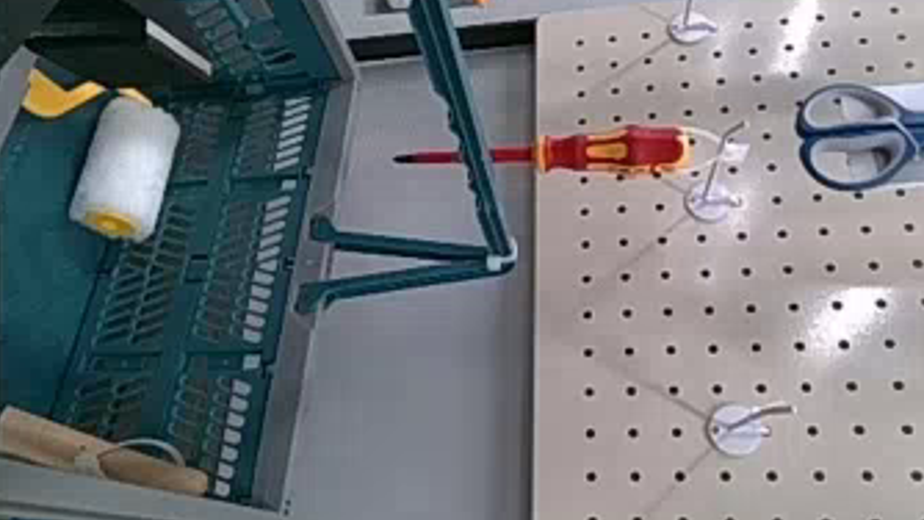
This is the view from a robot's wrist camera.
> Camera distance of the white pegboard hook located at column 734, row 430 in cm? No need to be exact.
40
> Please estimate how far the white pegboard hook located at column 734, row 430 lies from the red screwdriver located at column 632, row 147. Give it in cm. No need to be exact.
20
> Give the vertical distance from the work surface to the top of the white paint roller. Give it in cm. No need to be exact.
20
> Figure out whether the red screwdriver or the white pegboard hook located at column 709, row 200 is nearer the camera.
red screwdriver
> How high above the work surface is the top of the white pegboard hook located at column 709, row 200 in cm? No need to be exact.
5
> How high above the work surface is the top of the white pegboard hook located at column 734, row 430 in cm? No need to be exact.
3
